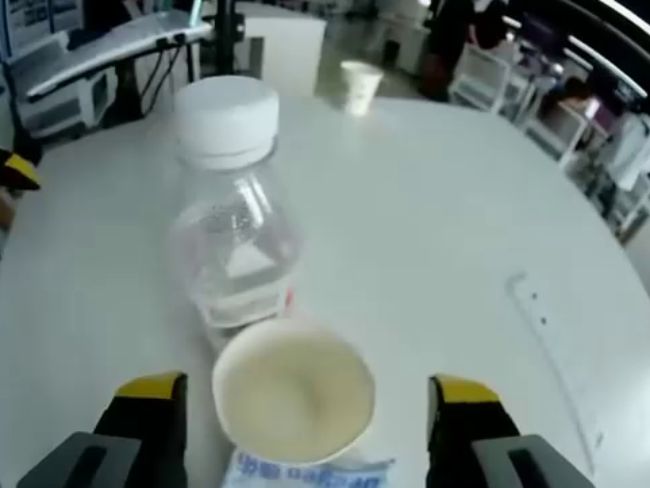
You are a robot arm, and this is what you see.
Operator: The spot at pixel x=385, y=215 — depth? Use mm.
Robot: Somewhere near 312 mm.
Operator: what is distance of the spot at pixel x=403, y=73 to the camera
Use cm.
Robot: 313.8 cm, roughly.
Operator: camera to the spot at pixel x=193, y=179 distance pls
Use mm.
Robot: Somewhere near 81 mm.
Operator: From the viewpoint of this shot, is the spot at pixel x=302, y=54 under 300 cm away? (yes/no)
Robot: Yes.
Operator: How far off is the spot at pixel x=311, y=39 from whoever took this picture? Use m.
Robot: Its depth is about 1.479 m.
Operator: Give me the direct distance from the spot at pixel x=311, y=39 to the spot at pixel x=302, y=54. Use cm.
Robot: About 12.3 cm.
